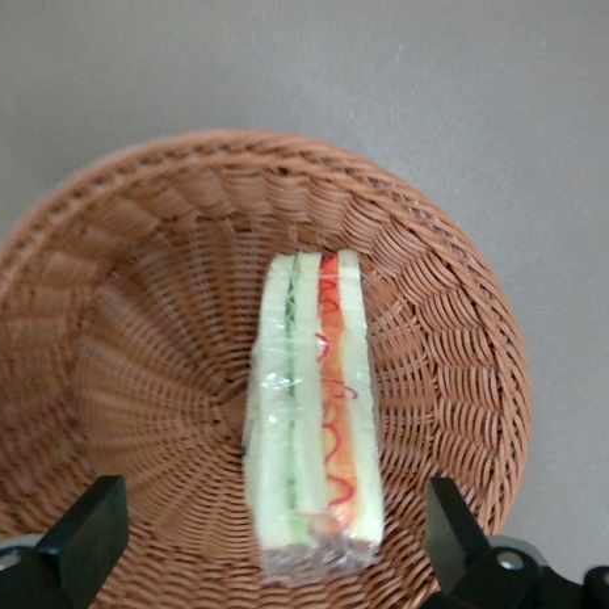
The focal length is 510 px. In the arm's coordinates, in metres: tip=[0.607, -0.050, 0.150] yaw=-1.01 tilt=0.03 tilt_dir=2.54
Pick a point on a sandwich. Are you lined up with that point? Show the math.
Sandwich: at (315, 414)
Spot straight below the gripper: (290, 434)
Offset right in the picture ≈ 0.010 m
Offset up in the picture ≈ 0.005 m
Picture right, in the arm's axes = (cos(yaw), sin(yaw)) = (cos(-1.01), sin(-1.01)) = (0.532, -0.847)
Picture up, in the arm's axes = (-sin(yaw), cos(yaw)) = (0.847, 0.532)
Move = offset right × picture right + offset up × picture up = 0.010 × (0.532, -0.847) + 0.005 × (0.847, 0.532) = (0.010, -0.006) m
New position = tip + move = (0.607, -0.050) + (0.010, -0.006) = (0.617, -0.056) m
Length of the move = √(0.010² + (-0.006)²) = 0.012 m
Lined up (within 0.02 m)? 0.012 < 0.02, so yes
